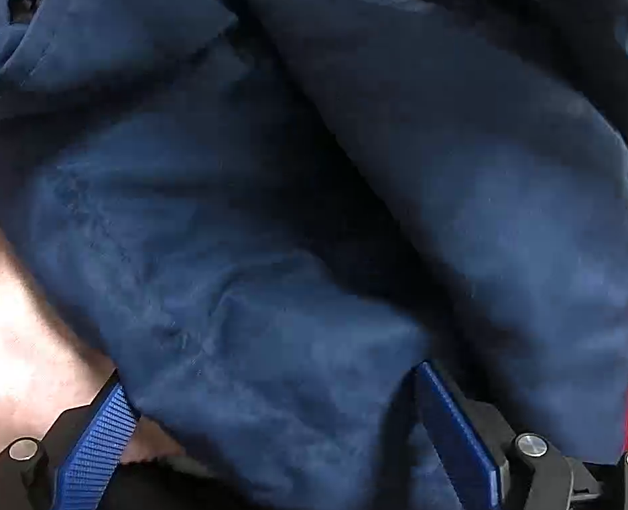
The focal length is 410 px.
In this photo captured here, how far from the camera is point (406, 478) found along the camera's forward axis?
97 millimetres

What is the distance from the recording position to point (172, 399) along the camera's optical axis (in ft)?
0.291

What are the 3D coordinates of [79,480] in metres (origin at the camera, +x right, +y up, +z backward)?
(-0.047, -0.047, -0.066)

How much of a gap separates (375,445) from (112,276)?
0.078 m

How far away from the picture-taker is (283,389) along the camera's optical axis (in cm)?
9.6

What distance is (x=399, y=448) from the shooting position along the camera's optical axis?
0.099m

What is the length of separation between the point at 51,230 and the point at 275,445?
0.077 m

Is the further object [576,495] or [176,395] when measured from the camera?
[176,395]

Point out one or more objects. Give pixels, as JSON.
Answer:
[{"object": "navy jacket", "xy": [255, 177]}]

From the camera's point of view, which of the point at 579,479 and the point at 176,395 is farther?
the point at 176,395

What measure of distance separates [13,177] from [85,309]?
4.1 centimetres

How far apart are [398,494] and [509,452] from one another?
39mm

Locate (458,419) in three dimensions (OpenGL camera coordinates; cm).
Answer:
(3.2, -3.6, -8.1)

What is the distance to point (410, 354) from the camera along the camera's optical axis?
0.104 metres

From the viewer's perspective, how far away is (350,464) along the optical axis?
9.6cm

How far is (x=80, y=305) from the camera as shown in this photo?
0.286 ft

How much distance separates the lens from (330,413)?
9.7 cm
